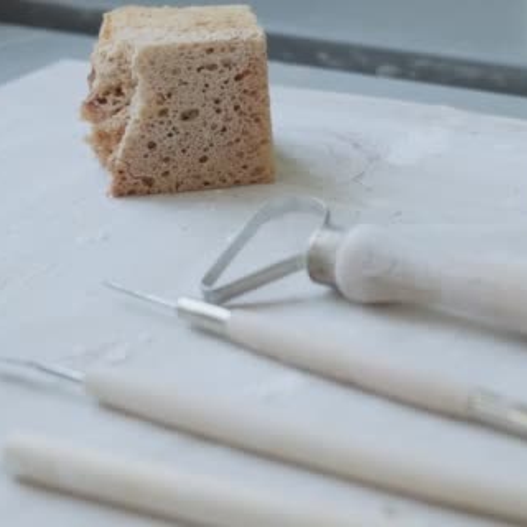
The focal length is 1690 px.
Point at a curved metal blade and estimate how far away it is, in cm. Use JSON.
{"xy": [244, 241], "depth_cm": 56.7}
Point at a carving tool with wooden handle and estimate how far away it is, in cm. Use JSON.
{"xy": [402, 381], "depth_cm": 47.6}
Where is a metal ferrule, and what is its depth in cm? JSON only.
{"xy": [509, 415], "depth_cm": 46.2}
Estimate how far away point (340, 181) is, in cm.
65.3
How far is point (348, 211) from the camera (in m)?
0.62
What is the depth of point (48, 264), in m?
0.58
